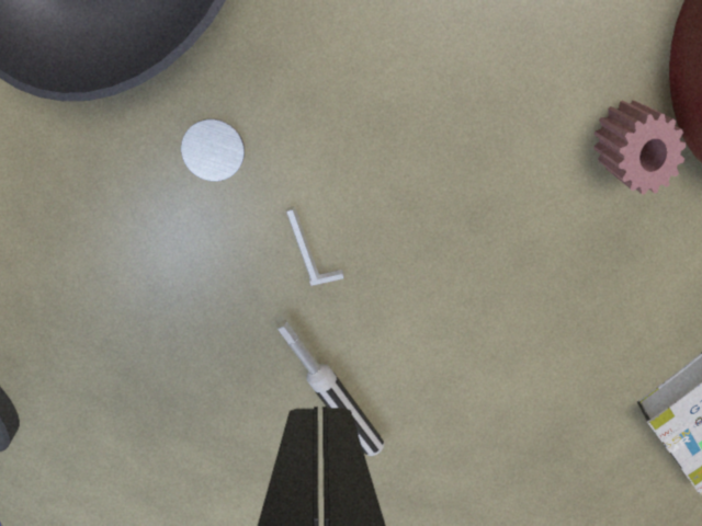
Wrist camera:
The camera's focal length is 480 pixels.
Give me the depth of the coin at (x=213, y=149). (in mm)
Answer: 173 millimetres
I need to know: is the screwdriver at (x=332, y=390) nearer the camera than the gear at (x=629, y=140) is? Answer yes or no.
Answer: no
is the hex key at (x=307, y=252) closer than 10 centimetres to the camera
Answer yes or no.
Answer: no
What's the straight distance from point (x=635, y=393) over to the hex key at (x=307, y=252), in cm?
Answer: 21.8 centimetres
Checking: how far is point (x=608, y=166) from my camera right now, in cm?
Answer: 16.8 centimetres
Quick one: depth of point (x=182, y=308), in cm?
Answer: 21.4 centimetres
